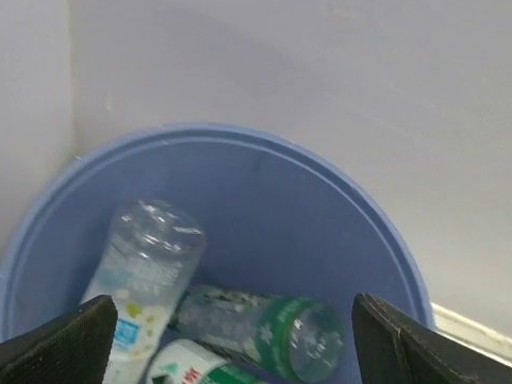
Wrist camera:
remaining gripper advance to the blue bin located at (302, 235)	5.9 inches
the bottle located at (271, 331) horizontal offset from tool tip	right: 0.8 inches
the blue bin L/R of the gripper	right
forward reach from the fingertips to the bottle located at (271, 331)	3.4 inches
